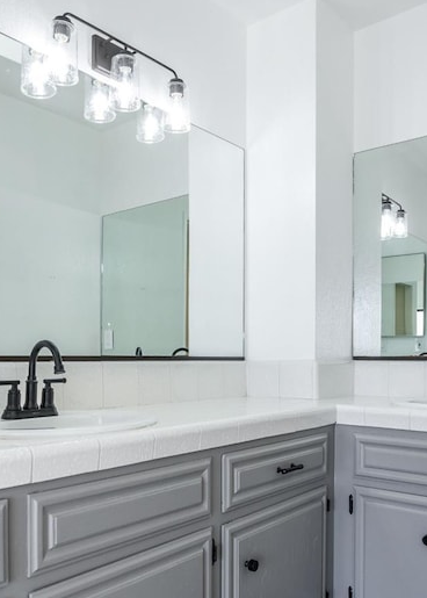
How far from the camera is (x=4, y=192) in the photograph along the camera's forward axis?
5.63 feet

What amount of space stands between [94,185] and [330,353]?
1.17 metres

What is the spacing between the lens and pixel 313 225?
2.40 meters

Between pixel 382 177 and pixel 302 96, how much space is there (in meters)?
0.50

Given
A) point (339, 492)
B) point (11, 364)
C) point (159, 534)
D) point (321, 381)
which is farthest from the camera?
point (321, 381)

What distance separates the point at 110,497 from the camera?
1.18 m

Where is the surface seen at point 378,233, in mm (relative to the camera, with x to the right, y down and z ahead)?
(734, -275, 2600)

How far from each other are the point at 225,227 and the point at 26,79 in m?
1.02

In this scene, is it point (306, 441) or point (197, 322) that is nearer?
point (306, 441)

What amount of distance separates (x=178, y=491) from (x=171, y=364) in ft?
2.85

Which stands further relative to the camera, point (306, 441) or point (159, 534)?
point (306, 441)

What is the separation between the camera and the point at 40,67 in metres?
1.82

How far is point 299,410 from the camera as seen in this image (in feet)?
5.89

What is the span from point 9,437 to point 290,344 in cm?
146

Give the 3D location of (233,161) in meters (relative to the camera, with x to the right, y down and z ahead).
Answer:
(0.09, -0.58, 2.61)

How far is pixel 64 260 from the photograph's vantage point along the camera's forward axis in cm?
185

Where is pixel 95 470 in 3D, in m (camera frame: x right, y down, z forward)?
(-0.25, 0.36, 1.14)

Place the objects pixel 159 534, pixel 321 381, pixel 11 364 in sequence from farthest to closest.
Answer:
pixel 321 381 → pixel 11 364 → pixel 159 534

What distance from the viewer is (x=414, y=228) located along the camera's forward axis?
2.52 m

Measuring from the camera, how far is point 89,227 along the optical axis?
1.94m

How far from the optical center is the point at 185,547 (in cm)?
136

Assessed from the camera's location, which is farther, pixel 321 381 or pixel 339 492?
pixel 321 381

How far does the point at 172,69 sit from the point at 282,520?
5.58ft
